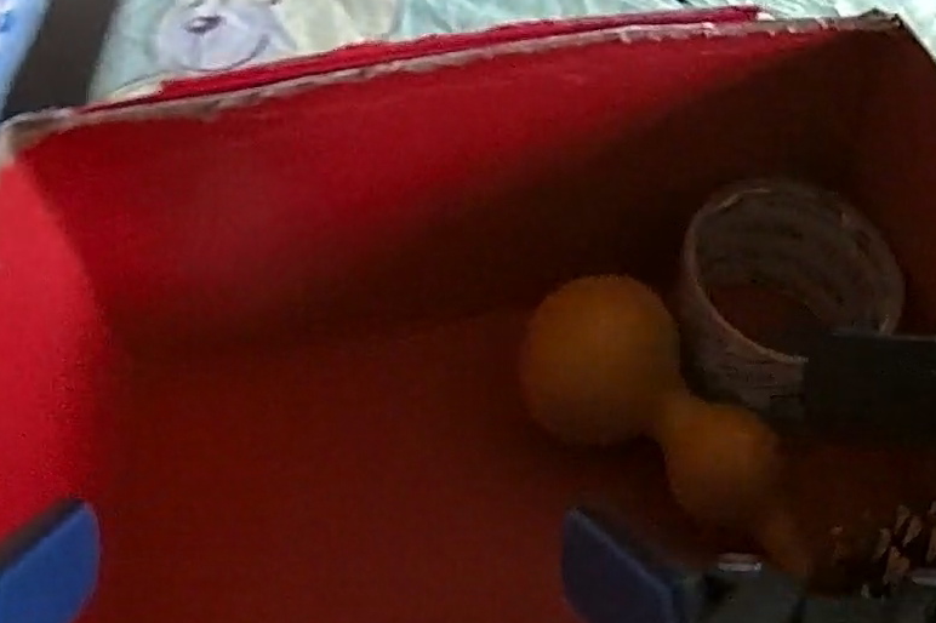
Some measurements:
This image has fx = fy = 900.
[INFO] width of the orange ball at (601, 339) in scene: 51 mm
[INFO] range the orange ball at (601, 339) to the red box at (238, 318): 133 mm
